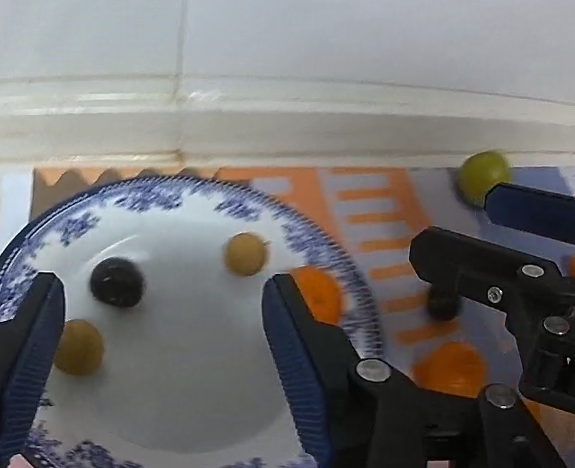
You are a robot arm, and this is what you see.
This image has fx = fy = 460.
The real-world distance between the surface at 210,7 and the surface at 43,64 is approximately 124 mm.
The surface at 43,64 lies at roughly 263 mm from the camera.
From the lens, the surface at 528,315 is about 112 mm away.
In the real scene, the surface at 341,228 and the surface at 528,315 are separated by 218 mm, point to point.
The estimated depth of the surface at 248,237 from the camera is 265 mm.
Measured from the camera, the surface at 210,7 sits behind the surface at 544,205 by 102 mm.
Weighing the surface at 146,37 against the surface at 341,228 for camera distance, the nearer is the surface at 146,37.
